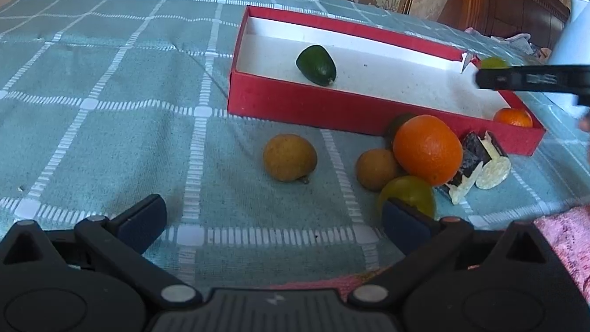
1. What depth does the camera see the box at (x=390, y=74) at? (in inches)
13.8 inches
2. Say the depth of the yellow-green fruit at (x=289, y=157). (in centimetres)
17.8 centimetres
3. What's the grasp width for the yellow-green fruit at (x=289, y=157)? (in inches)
1.2 inches
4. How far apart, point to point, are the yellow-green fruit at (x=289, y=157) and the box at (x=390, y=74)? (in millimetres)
223 millimetres
